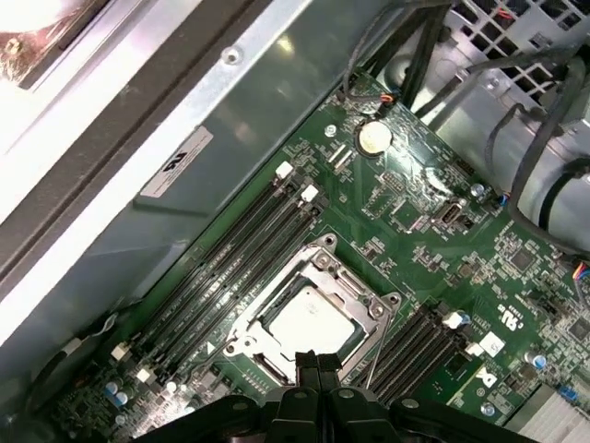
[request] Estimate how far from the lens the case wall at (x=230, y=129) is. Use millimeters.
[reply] 140
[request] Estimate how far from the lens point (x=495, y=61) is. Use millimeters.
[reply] 231
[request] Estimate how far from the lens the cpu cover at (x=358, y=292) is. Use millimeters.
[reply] 226
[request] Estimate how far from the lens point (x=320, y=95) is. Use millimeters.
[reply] 224
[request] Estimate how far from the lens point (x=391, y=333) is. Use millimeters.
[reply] 232
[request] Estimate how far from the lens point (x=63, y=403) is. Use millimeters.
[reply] 235
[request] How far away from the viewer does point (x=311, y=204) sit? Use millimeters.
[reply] 229
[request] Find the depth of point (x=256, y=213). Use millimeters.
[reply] 231
